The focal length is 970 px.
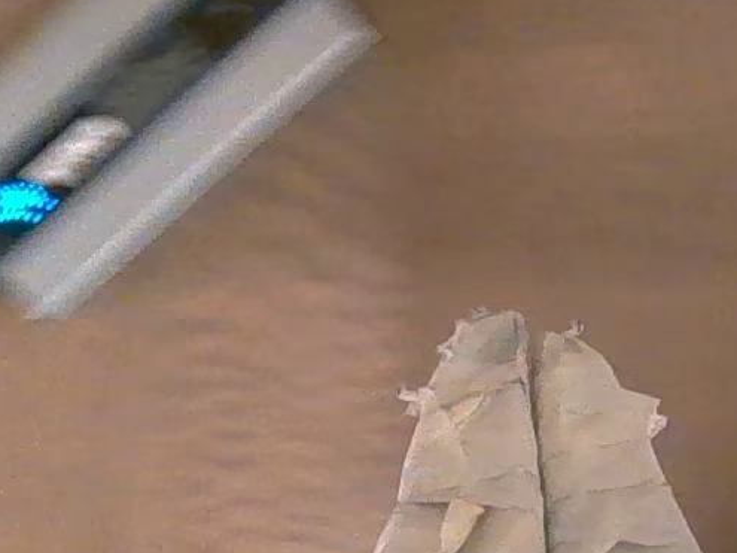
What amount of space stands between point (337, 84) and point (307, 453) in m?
0.199

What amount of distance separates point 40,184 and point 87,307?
3.21 inches

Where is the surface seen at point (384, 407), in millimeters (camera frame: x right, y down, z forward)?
(10, 72, 528)

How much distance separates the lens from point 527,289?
1.721ft

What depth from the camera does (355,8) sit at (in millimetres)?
515

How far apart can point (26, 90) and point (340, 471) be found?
249 millimetres

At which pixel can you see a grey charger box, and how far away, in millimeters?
(136, 87), 469 millimeters

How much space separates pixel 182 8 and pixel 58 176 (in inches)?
3.83

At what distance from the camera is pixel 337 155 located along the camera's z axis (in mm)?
521

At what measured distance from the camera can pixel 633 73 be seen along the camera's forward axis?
515 mm

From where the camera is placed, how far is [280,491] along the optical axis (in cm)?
53.6

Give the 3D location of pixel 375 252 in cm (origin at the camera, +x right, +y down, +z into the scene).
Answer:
(0.5, -1.2, 52.4)

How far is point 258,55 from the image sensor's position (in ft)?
1.537

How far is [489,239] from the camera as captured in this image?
0.523 metres

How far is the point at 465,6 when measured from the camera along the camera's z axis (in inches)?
20.26
